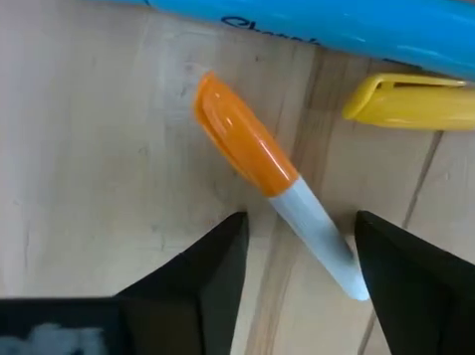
On which side of the yellow-and-white marker at <398, 100> does the gripper appear in the picture, right or left?
left
The orange-capped marker at <239, 134> doesn't move. Which way, right or left, does the yellow-and-white marker at <398, 100> need to travel in the image to reach it?
left
